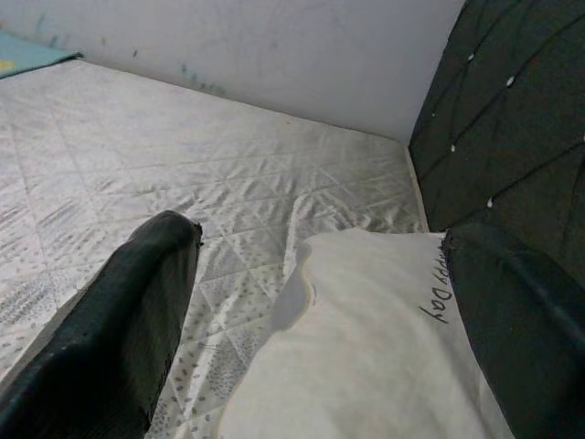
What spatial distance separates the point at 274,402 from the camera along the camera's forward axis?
12.96 inches

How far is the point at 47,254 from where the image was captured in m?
0.59

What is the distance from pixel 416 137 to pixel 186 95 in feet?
2.51

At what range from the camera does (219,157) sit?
946mm

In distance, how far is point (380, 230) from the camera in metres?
0.82

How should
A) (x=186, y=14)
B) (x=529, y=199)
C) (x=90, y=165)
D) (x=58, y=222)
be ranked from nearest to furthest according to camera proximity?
(x=529, y=199) < (x=58, y=222) < (x=90, y=165) < (x=186, y=14)

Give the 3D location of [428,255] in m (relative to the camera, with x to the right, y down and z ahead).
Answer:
(0.183, 0.053, 0.499)

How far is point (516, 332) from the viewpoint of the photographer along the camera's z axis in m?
0.07

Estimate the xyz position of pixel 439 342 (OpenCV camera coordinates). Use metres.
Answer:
(0.143, 0.122, 0.360)

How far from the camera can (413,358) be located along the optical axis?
34.6cm

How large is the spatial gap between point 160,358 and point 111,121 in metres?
1.06

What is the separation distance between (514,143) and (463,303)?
1.956 feet

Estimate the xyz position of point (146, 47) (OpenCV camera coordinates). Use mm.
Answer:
(-503, -587, 1301)

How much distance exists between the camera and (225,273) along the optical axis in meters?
0.63

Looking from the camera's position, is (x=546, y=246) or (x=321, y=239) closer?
(x=546, y=246)

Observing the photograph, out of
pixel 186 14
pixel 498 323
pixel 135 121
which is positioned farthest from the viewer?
pixel 186 14

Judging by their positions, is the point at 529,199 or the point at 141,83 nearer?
the point at 529,199

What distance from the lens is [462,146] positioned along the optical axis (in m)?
0.79

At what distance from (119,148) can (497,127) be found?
2.647ft

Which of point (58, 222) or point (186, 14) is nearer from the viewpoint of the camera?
point (58, 222)

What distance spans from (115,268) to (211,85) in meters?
1.36

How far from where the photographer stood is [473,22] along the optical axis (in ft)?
2.97

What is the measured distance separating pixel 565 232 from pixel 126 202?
707 mm
